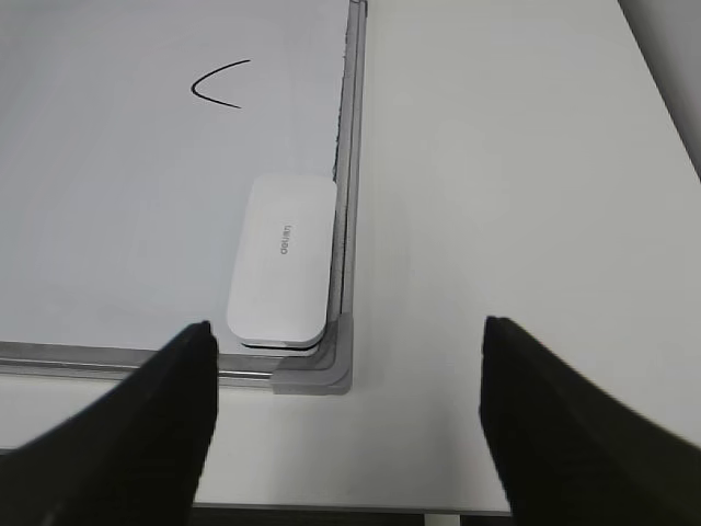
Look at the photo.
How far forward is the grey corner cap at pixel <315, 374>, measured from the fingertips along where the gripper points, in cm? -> Around 15.7 centimeters forward.
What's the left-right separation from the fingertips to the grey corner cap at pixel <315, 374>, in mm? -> That's 16 millimeters to the left.
